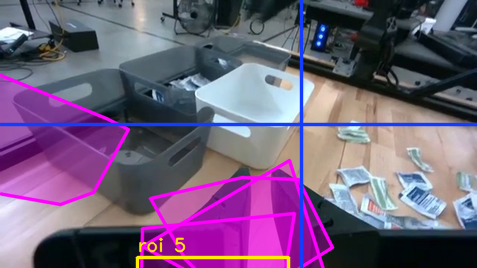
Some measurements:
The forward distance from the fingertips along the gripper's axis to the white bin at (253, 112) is 0.381 m.
